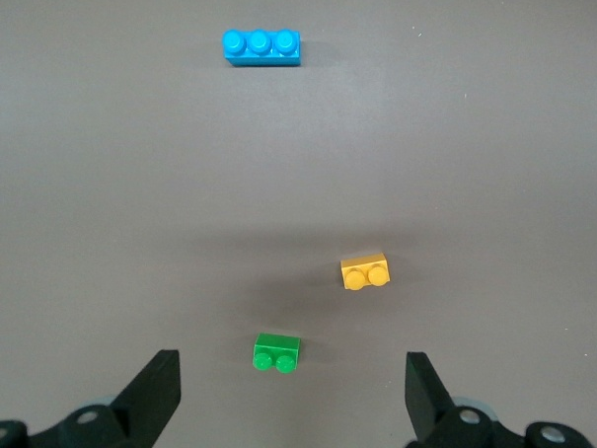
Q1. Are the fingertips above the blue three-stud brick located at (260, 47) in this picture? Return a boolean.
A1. false

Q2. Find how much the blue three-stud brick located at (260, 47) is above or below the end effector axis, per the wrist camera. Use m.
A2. up by 0.239 m

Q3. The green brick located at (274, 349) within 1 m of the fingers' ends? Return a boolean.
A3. true

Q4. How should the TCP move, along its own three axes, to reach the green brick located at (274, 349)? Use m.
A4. left by 0.052 m, then down by 0.160 m, then forward by 0.361 m

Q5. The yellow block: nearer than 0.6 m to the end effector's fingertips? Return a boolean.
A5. true

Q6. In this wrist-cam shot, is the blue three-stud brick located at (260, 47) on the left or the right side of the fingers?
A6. left

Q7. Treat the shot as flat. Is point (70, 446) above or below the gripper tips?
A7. below

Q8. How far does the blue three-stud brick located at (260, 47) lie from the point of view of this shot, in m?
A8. around 0.463 m

